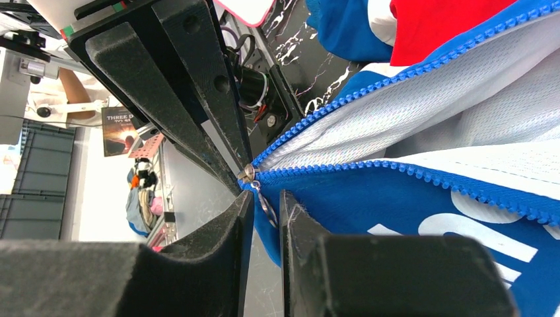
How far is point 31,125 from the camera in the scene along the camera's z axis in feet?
6.882

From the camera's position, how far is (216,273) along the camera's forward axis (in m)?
0.062

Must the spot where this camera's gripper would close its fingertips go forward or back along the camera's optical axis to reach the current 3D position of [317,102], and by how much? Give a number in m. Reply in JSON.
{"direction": "forward", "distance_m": 0.253}

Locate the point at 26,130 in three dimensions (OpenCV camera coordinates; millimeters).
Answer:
(-1858, -227, 2072)

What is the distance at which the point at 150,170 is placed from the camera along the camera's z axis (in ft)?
7.130

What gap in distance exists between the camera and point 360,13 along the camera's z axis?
0.310 metres

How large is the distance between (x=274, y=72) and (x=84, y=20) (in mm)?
385

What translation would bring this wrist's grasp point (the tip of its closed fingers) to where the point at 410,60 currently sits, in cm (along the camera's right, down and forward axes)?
(10.4, -9.3, 6.2)

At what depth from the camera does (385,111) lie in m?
0.143

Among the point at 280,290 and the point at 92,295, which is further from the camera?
the point at 280,290

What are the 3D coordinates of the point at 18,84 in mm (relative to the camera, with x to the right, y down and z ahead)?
(-707, -207, 763)

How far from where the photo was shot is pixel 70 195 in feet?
6.770

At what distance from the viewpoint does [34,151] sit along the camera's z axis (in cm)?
204.0

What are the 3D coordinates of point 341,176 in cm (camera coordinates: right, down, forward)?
(3.2, 0.7, 14.8)

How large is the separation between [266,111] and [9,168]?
2.308 meters

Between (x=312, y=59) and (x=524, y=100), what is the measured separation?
0.282 m

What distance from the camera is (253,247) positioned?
466 mm

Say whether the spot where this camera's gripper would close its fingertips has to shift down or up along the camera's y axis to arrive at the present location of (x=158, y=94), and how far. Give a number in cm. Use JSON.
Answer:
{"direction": "up", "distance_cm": 5.1}

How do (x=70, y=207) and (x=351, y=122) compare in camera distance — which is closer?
(x=351, y=122)

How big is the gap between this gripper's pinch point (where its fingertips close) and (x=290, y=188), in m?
0.013

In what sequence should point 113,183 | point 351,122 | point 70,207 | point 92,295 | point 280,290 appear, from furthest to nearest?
1. point 113,183
2. point 70,207
3. point 280,290
4. point 351,122
5. point 92,295

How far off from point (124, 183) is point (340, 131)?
250.9 centimetres

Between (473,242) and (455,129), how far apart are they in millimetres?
230

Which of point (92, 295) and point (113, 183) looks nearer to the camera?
point (92, 295)

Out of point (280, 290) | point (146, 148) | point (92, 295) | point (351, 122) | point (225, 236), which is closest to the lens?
point (92, 295)

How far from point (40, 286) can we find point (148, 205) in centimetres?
228.6

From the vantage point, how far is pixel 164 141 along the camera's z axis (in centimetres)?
95.1
